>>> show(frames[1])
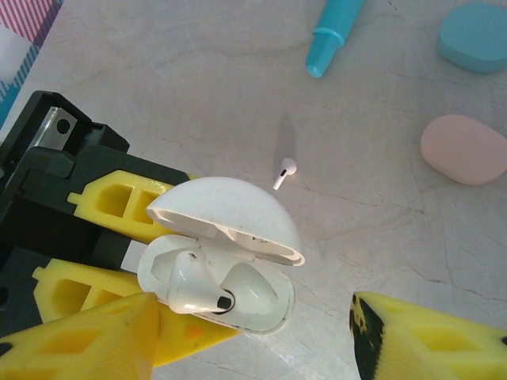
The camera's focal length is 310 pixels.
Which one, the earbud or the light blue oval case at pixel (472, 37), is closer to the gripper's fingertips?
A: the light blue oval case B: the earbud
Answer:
B: the earbud
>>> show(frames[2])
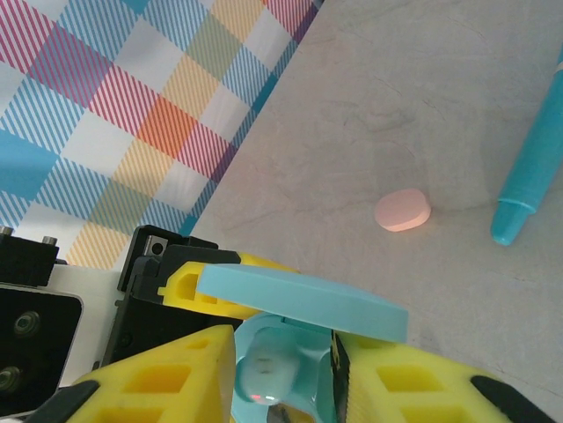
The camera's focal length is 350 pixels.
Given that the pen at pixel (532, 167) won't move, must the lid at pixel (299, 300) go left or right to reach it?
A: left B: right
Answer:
B: right
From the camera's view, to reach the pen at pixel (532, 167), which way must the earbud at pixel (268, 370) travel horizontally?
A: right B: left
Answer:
A: right
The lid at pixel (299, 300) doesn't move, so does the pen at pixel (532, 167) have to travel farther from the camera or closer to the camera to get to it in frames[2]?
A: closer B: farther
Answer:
A: closer
